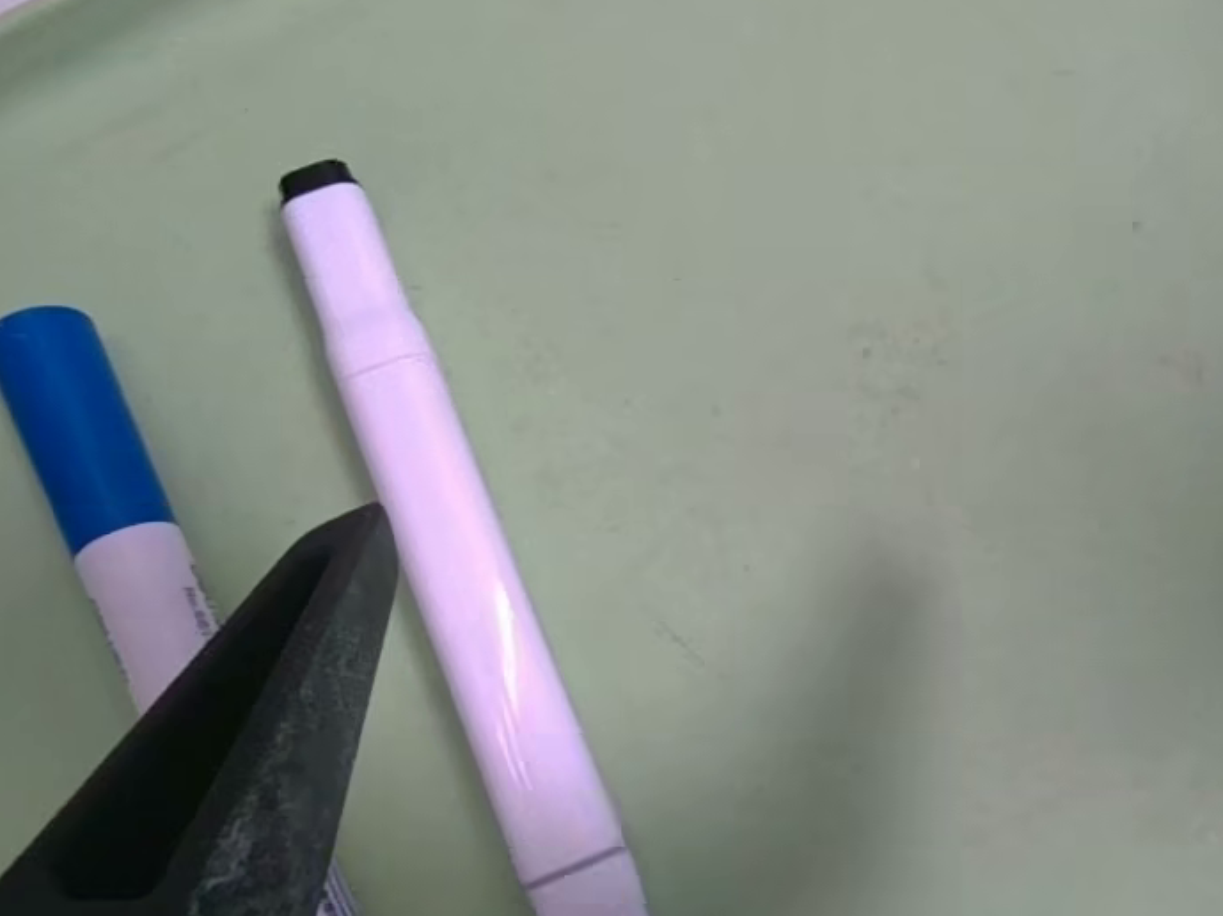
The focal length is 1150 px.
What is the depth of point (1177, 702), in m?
0.187
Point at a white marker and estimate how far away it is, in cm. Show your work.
Location: (549, 801)
Edges: (438, 658), (536, 621)
Size in the image = sqrt((536 - 438)^2 + (658 - 621)^2) = 105 px
Actual size: about 1.5 cm
Depth = focal length * actual size / size in the image = 1150 * 1.5 / 105 = 16.4 cm
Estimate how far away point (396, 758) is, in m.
0.183
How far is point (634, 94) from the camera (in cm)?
20.0
